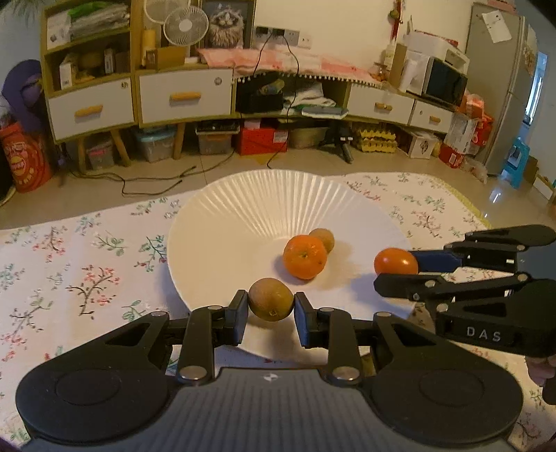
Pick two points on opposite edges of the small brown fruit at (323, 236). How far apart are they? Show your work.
True size ≈ 2.3 cm
Opposite edges: (315, 228), (334, 247)
Size in the image = √((334 - 315)² + (247 - 228)²) = 27 px
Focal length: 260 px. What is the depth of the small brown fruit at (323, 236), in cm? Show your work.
Depth = focal length × true size / size in the image = 260 × 2.3 / 27 = 22.1 cm
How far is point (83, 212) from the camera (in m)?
0.724
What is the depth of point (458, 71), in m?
0.987
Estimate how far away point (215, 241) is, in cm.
21.4
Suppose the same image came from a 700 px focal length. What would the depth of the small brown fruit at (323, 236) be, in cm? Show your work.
Depth = focal length × true size / size in the image = 700 × 2.3 / 27 = 59.6 cm
